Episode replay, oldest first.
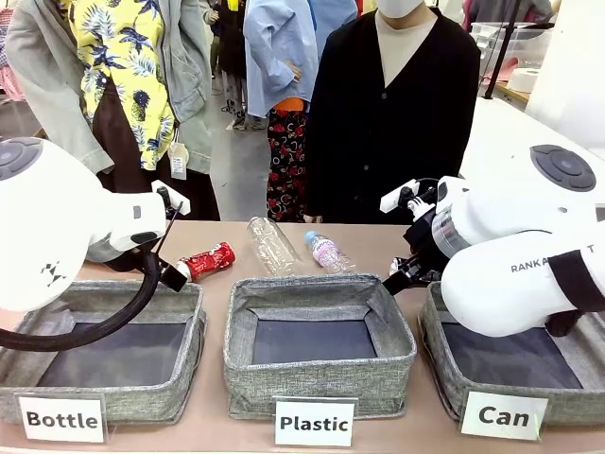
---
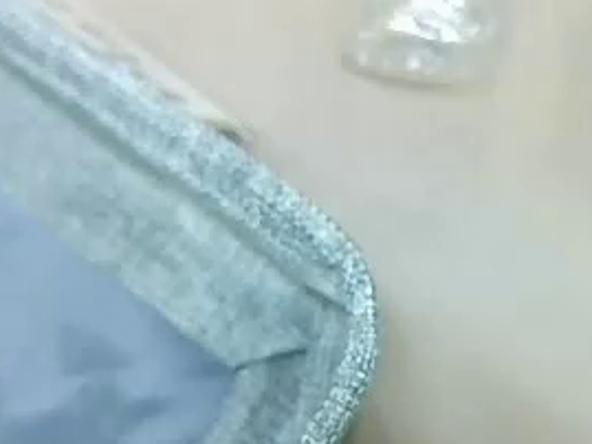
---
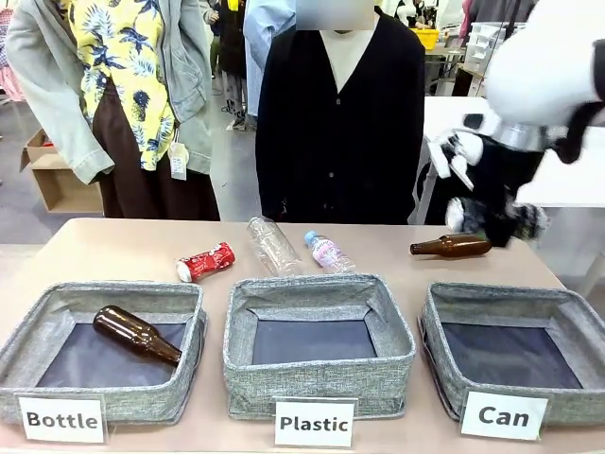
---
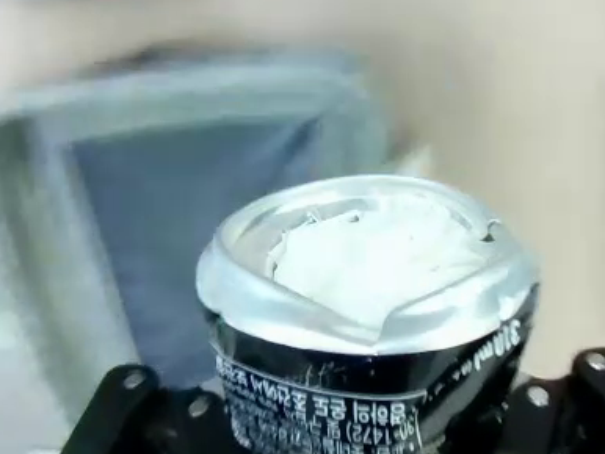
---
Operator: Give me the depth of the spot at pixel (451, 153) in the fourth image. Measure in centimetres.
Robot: 32.7
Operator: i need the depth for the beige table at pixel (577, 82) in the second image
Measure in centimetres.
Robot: 27.1
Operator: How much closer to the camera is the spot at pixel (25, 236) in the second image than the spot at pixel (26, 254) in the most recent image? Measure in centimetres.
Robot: 5.1
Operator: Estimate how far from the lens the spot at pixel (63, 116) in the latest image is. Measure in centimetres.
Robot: 32.7
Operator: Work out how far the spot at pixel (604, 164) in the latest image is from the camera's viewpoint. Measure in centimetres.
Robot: 32.1
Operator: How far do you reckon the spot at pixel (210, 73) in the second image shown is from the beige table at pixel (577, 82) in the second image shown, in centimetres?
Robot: 13.0
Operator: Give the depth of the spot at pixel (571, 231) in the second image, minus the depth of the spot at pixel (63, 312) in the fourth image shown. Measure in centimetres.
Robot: -9.6
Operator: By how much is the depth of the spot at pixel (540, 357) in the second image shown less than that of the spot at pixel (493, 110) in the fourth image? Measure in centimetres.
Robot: 5.9
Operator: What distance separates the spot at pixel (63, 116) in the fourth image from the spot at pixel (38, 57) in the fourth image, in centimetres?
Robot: 4.3
